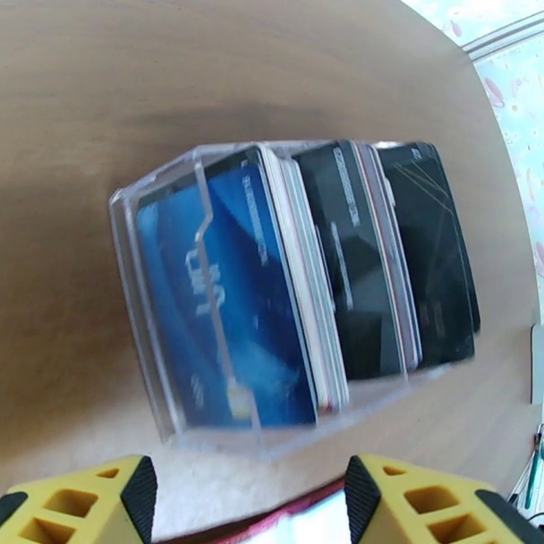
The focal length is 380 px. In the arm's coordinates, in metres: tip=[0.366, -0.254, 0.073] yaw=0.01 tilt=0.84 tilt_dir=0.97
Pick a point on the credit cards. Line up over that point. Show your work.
Credit cards: at (228, 295)
Going straight down, the gripper lands at: (187, 429)
Gap right in the picture ~ -0.001 m
Gap up in the picture ~ 0.048 m
Picture right, in the arm's axes = (cos(yaw), sin(yaw)) = (cos(0.01), sin(0.01)) = (1.000, 0.010)
Picture up, in the arm's axes = (-sin(yaw), cos(yaw)) = (-0.010, 1.000)
Move = gap right * picture right + gap up * picture up = -0.001 * (1.000, 0.010) + 0.048 * (-0.010, 1.000) = (-0.001, 0.048) m
New position = tip + move = (0.366, -0.254) + (-0.001, 0.048) = (0.365, -0.206) m
Distance to move = sqrt((-0.001)**2 + 0.048**2) = 0.048 m
Lined up before the move (within 0.02 m)? 0.048 >= 0.02, so no
